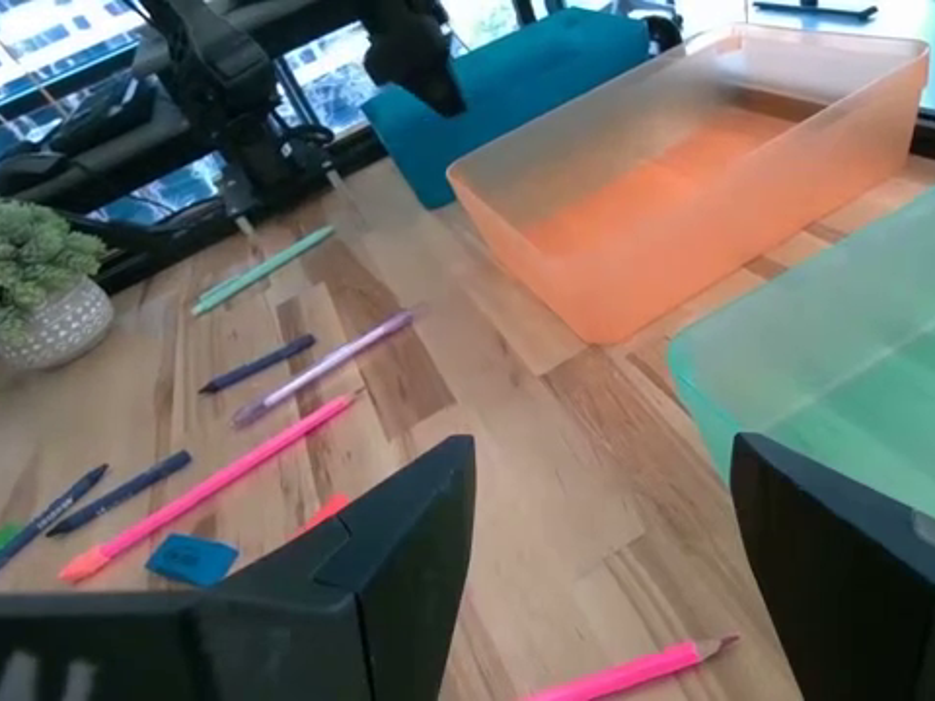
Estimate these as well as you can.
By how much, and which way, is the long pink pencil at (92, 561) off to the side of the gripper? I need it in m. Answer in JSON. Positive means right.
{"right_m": -0.264}

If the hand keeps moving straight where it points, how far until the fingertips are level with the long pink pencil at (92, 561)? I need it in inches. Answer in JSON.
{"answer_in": 7.2}

